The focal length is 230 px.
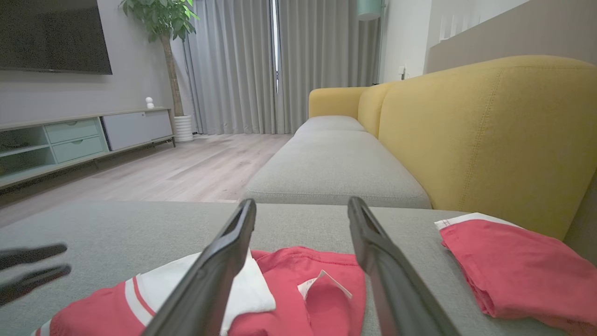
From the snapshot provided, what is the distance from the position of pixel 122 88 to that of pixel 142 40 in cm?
73.9

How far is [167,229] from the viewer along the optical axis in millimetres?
384

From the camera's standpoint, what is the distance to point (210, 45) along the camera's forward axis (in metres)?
3.438

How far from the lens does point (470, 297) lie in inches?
9.68

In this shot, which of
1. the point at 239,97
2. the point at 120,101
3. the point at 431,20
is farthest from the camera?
the point at 239,97

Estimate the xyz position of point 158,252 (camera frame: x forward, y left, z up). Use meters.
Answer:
(0.324, 0.200, -0.094)

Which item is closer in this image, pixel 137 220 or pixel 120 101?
pixel 137 220

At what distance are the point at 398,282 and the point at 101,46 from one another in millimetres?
3177

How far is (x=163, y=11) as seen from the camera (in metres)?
2.570

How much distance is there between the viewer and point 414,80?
102.3 cm

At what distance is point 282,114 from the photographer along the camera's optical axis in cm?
364.2

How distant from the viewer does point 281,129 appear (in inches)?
146.84

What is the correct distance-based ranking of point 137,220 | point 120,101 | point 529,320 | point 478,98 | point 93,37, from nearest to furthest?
point 529,320, point 137,220, point 478,98, point 93,37, point 120,101

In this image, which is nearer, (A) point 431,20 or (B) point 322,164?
(B) point 322,164

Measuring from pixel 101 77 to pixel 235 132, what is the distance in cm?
186.4

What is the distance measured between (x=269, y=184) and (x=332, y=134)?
0.760 m

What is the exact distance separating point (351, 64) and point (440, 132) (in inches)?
121.26

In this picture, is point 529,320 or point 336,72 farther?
point 336,72

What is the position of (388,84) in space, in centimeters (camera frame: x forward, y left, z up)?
(156.8, -61.4, 69.8)

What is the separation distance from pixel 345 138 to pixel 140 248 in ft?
3.467

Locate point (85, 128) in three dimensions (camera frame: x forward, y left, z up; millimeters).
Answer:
(1827, 1759, 479)

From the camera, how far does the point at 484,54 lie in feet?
3.034

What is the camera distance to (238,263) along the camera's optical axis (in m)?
0.086
